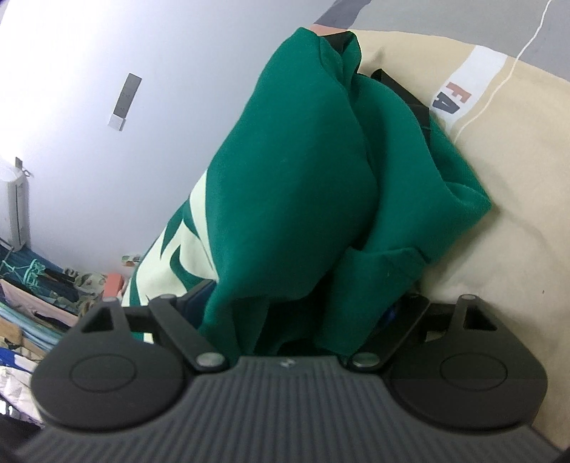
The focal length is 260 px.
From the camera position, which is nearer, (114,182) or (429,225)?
(429,225)

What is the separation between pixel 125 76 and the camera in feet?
3.502

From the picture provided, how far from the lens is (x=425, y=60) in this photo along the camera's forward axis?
0.449ft

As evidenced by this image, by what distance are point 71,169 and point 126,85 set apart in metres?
0.683

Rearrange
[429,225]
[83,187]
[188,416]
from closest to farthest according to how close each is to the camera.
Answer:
[188,416] → [429,225] → [83,187]

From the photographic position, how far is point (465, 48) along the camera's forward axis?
10.8 centimetres

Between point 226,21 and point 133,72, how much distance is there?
55.5 centimetres

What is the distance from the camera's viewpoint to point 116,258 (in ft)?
5.597

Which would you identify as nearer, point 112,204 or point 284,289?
point 284,289

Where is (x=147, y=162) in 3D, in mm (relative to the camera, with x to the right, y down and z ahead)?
(-815, -339, 1379)

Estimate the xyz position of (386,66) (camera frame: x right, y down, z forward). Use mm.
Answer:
(80, -122, 173)

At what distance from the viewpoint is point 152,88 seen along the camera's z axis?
1.148 m

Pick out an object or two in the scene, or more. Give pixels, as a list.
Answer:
- green sweatshirt [295, 185]
- cream garment [498, 213]

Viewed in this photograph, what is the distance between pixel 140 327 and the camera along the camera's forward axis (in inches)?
3.04

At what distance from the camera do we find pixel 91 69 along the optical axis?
3.202 ft

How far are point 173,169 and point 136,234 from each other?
58.6 cm

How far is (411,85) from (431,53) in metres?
0.032

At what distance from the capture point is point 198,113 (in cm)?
128.6
